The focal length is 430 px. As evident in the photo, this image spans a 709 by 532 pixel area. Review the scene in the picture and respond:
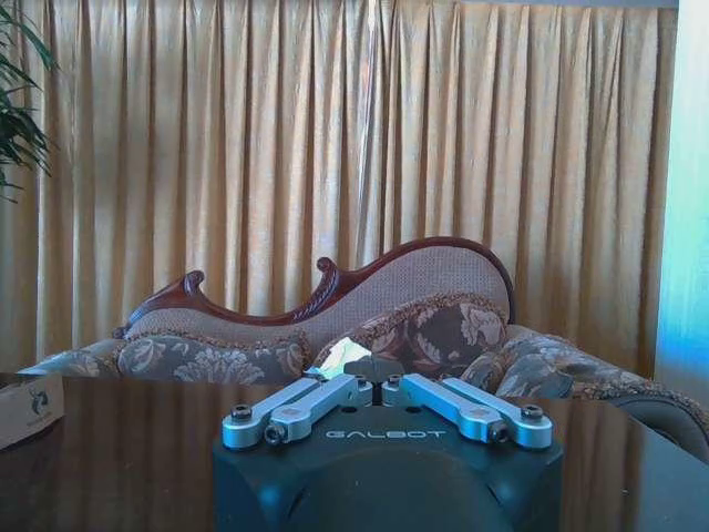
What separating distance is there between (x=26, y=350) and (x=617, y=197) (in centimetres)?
338.8

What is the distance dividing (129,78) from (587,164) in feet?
8.336

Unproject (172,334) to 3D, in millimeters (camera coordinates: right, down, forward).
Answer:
(-676, 250, 1635)

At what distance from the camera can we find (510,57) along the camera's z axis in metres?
2.348

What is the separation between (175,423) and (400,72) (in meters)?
2.272

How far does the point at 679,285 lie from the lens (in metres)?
1.865

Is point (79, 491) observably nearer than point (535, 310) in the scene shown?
Yes

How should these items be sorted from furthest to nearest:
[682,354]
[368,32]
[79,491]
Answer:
[368,32] → [682,354] → [79,491]

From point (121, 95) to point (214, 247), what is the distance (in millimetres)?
965

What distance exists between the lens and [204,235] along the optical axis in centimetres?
237.3

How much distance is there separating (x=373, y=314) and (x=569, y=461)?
1325 mm

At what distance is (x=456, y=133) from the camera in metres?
2.374

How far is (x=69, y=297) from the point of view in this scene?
7.852ft

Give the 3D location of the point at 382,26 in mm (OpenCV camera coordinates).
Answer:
(173, -1309, 2330)

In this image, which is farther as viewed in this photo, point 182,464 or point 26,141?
point 26,141

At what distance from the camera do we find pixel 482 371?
1238 millimetres

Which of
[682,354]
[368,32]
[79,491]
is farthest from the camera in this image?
[368,32]

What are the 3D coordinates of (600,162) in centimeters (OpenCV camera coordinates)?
(137.7, -58.2, 237.2)

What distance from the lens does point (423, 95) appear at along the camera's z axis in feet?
7.746

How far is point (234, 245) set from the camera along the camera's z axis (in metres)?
2.375

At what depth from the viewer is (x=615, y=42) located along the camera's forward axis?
234.5 centimetres

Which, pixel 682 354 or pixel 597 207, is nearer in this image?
pixel 682 354

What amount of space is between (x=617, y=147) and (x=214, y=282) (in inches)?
92.07
